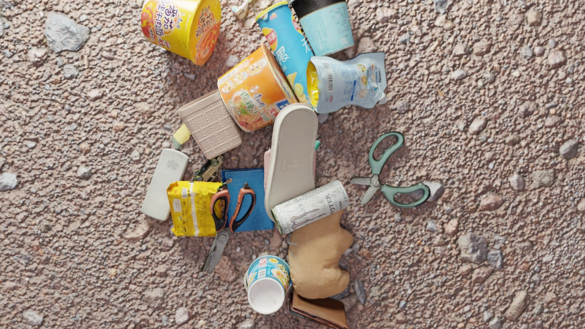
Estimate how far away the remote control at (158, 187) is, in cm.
88.0
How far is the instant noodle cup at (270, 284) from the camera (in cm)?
83.3
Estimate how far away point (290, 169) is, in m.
0.793
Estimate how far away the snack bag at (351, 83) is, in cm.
81.6
